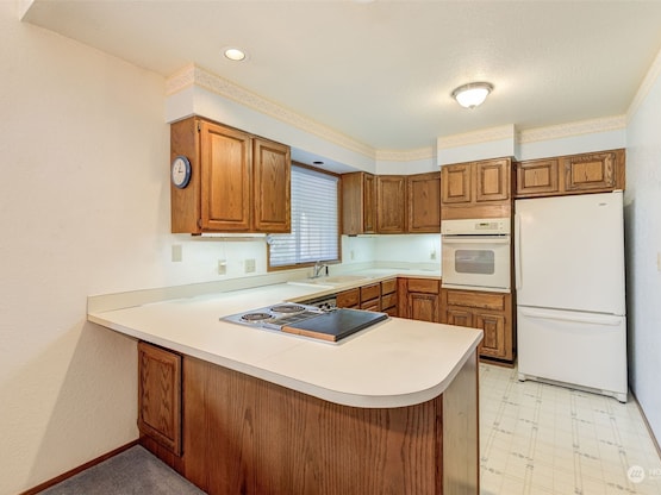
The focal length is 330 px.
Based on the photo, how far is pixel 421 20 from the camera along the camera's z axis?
1.66 metres

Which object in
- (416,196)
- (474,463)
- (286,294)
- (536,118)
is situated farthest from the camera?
(416,196)

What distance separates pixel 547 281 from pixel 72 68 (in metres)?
3.70

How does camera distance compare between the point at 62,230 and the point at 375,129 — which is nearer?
the point at 62,230

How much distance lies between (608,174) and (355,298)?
2522 millimetres

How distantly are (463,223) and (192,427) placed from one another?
2.94 metres

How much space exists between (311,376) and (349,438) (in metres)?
0.33

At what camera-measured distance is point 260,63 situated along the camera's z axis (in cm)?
205

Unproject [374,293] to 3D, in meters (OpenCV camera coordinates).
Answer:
(0.44, 0.46, 3.33)

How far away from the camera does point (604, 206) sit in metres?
2.66

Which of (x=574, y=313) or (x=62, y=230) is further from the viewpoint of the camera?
(x=574, y=313)

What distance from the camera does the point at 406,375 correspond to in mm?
1034

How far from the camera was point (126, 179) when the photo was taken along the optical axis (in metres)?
2.05

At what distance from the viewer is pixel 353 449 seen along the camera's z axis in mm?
1159

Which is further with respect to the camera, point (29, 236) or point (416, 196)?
point (416, 196)

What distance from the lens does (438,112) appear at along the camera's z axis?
2851mm

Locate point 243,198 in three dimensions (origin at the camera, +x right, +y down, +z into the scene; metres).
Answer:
(-0.62, -0.35, 2.37)

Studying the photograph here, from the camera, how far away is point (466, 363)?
1337 millimetres

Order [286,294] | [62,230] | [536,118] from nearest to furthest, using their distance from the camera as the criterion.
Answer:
[62,230]
[286,294]
[536,118]

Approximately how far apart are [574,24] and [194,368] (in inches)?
101

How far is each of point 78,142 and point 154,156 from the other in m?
0.42

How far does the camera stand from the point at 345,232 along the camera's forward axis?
4.03 m

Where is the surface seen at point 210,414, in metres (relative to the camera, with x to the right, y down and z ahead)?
(-0.56, 0.78, 1.56)
